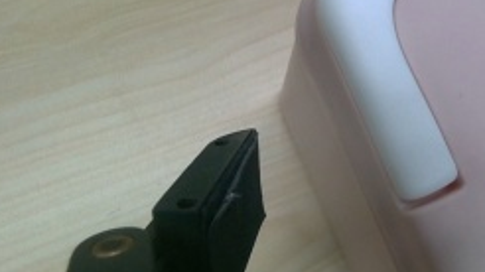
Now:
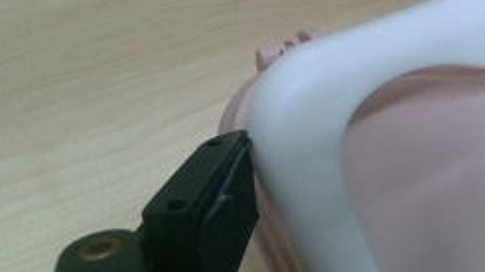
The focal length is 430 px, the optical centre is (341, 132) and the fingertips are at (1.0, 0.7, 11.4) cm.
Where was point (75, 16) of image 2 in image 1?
out of view
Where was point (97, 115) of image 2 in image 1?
[167, 42]
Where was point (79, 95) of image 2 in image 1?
[151, 23]
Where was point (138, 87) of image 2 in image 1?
[204, 17]
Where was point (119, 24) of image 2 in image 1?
out of view
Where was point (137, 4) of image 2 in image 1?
out of view
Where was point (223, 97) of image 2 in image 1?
[283, 27]
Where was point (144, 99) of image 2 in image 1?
[210, 28]
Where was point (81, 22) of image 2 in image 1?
out of view
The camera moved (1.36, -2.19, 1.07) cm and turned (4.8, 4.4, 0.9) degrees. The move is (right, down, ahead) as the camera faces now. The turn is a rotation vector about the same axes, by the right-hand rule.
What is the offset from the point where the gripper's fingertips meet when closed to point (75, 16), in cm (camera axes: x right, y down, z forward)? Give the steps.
In image 1: out of view, so can't triangulate
Depth ≈ 25.3 cm
Right of the camera ≈ -15.8 cm
Down from the camera ≈ -6.9 cm
Offset = (right, down, depth) - fingertips = (-15.8, -6.9, 25.3) - (1.0, 0.7, 11.4) = (-16.8, -7.6, 13.9) cm
Between the fingers? no
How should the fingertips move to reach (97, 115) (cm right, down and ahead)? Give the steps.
In image 1: (167, 42)
Lens distortion: small
With the camera's turn undone = (167, 42) rotated by (-4.8, -4.4, -0.9) degrees = (129, 80)
Parallax in y = 80 - 115 = -35 px
Pixels from centre = 80 - 132 = -52 px
Depth = (focal length * move down - pixels from centre * move ahead) / parallax = (430 * (-2.19) - (-52) * 1.07) / (-35) = (-941.7 - (-55.64)) / (-35) = -886.06 / (-35) = 25.3 cm
Right of the camera = (x - centre x) * depth / focal length = (97 - 341) * 25.3 / 430 = -14.4 cm
Down from the camera = (y - centre y) * depth / focal length = (115 - 132) * 25.3 / 430 = -1.0 cm
Offset = (right, down, depth) - fingertips = (-14.4, -1.0, 25.3) - (1.0, 0.7, 11.4) = (-15.4, -1.7, 13.9) cm
Between the fingers? no
